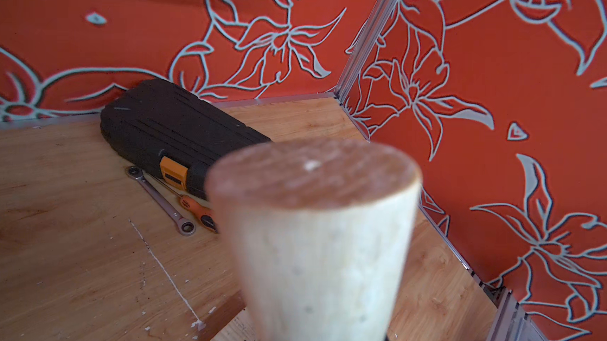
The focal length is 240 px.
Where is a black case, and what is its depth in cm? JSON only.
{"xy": [157, 123], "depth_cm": 35.8}
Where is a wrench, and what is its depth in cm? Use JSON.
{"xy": [185, 225], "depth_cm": 36.5}
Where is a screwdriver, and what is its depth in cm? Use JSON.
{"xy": [202, 212], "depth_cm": 37.2}
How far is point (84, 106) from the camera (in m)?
0.39
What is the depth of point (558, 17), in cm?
42.6
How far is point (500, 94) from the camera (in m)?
0.52
